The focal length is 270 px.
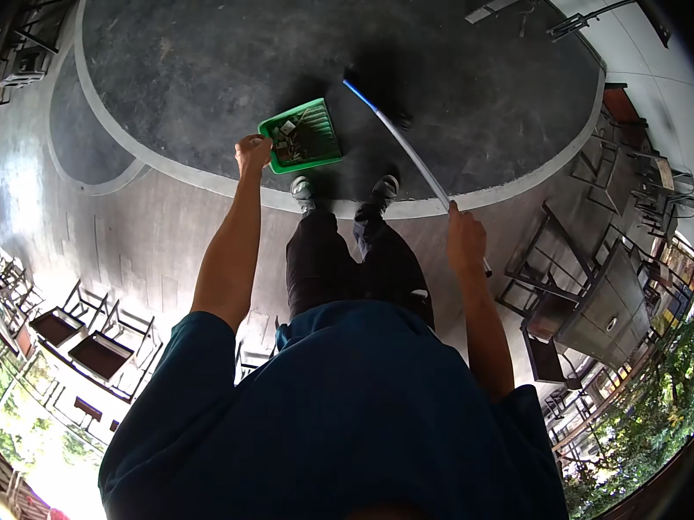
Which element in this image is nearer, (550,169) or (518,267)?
(550,169)

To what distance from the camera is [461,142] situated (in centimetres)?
113.3

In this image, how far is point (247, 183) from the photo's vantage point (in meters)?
0.394

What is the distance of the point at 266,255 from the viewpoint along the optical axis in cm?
172.9

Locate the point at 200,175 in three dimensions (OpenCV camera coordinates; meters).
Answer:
(-0.717, -0.419, 1.128)

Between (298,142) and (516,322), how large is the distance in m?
2.608

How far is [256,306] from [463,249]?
1.781 m

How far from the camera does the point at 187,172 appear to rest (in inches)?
44.18

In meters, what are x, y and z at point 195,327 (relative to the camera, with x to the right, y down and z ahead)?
(-0.141, 0.064, 0.217)

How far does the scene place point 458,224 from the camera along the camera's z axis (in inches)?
17.17

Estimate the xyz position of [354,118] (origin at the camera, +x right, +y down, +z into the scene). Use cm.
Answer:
(4.4, -64.3, 110.1)

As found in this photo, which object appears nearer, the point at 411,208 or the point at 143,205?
the point at 411,208

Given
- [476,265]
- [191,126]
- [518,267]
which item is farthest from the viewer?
[518,267]

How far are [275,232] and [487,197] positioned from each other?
1.269 metres

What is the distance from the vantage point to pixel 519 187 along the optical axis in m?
1.246

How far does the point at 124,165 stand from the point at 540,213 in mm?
2883

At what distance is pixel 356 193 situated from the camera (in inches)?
48.56

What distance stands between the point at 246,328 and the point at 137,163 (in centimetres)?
150.8

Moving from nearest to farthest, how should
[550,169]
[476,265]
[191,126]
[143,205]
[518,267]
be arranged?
1. [476,265]
2. [191,126]
3. [550,169]
4. [143,205]
5. [518,267]

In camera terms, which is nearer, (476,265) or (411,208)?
(476,265)

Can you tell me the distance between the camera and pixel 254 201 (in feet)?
1.309

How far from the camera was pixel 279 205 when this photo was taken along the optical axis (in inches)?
48.00

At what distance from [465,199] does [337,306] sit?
3.539ft
